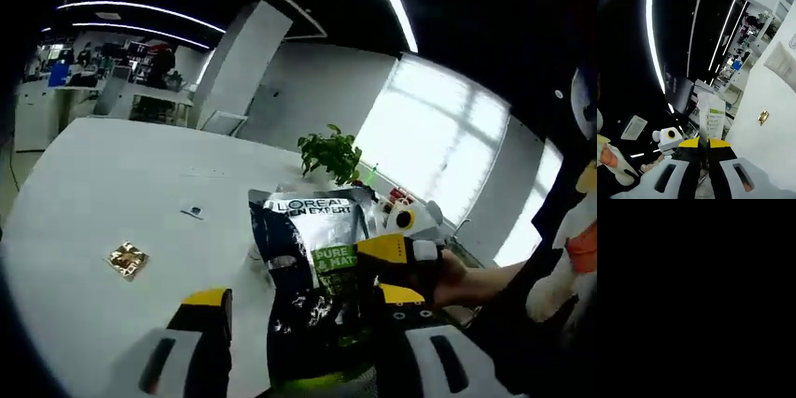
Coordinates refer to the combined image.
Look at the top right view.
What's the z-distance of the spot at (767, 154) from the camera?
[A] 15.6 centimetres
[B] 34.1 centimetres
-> [A] 15.6 centimetres
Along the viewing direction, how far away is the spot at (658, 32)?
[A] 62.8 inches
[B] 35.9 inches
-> [A] 62.8 inches
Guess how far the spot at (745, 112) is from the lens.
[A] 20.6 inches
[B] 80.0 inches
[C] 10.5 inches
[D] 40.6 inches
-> [A] 20.6 inches
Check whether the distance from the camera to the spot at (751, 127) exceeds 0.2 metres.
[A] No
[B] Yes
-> [B] Yes
